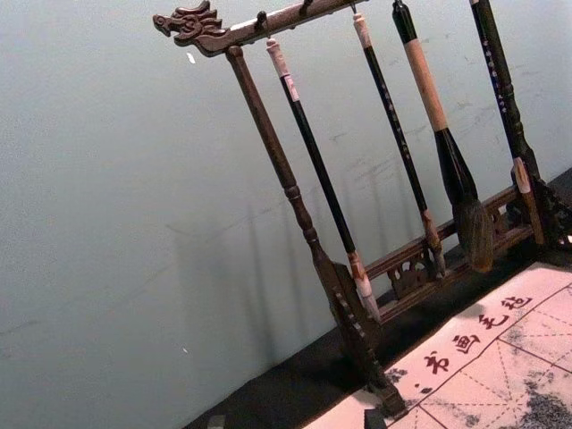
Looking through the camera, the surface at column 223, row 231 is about 386mm away.
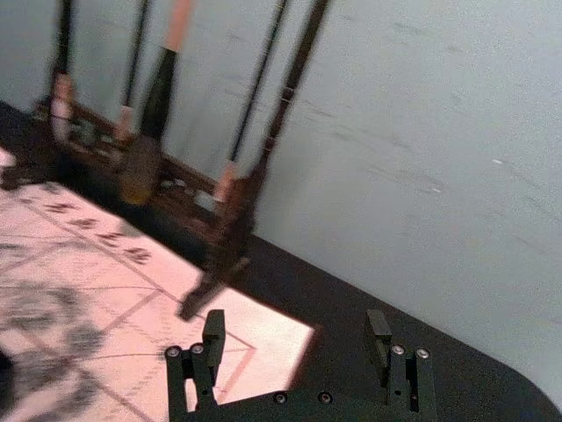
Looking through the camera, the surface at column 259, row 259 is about 419mm away.
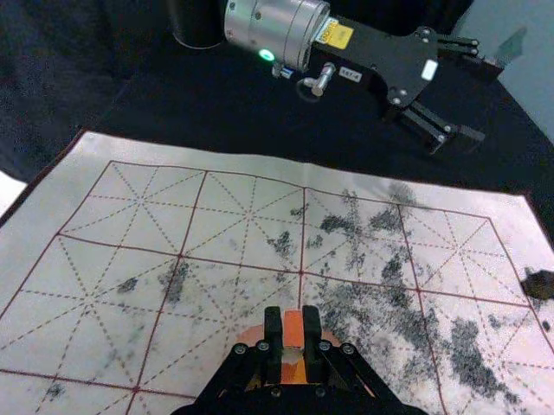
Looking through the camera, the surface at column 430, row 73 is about 258mm away.
